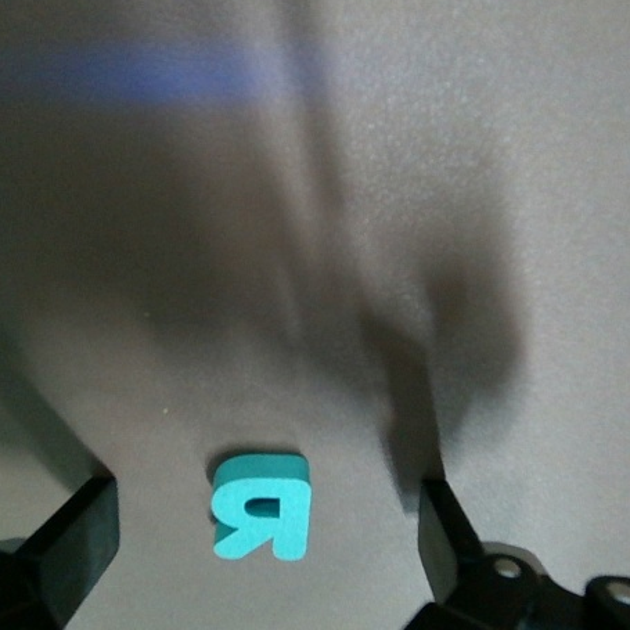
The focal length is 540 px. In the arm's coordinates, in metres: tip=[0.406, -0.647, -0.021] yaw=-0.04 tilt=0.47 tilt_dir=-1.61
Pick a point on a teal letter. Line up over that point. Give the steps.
Teal letter: at (261, 504)
Going straight down, the gripper lands at: (269, 506)
Offset right in the image ≈ -0.001 m
Offset up in the image ≈ 0.020 m
Image right, in the arm's axes = (cos(yaw), sin(yaw)) = (cos(-0.04), sin(-0.04)) = (0.999, -0.040)
Image up, in the arm's axes = (-sin(yaw), cos(yaw)) = (0.040, 0.999)
Move = offset right * image right + offset up * image up = -0.001 * (0.999, -0.040) + 0.020 * (0.040, 0.999) = (0.000, 0.020) m
Goal = tip + move = (0.406, -0.647) + (0.000, 0.020) = (0.406, -0.627) m
Length of the move = sqrt(0.000^2 + 0.020^2) = 0.02000 m
Already lined up (within 0.02 m)? 0.02000 >= 0.02, so no
